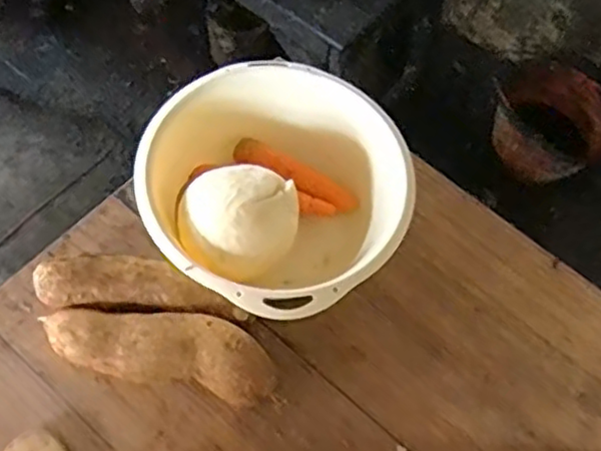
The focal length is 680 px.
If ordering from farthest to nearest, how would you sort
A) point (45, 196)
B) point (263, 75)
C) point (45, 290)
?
point (45, 196) > point (263, 75) > point (45, 290)

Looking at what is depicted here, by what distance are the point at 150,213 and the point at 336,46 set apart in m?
0.76

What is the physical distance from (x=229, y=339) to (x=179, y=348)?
4.3 centimetres

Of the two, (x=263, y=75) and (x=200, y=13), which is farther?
(x=200, y=13)

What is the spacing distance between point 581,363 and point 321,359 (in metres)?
0.26

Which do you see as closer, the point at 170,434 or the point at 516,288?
the point at 170,434

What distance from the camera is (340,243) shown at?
0.69m

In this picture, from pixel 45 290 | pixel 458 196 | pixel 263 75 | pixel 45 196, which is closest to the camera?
pixel 45 290

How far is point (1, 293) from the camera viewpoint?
2.068 ft

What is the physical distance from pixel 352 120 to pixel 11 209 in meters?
1.10

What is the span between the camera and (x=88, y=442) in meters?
0.59

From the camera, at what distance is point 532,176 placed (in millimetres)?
1668

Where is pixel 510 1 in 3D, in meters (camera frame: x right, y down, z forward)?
(0.518, -0.553, 1.690)

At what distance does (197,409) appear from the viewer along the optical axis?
61.3 centimetres

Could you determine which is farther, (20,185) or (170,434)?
(20,185)

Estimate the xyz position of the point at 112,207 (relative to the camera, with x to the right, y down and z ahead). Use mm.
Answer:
(-189, -18, 682)

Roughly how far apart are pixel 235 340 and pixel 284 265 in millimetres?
138

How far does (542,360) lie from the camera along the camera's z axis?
660mm

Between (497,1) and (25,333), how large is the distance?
1467mm

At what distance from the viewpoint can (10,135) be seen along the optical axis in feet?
5.26

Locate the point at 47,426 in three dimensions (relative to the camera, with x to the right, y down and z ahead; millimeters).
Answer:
(-220, 175, 588)

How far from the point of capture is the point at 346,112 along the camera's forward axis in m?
0.68

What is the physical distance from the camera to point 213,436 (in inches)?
23.52
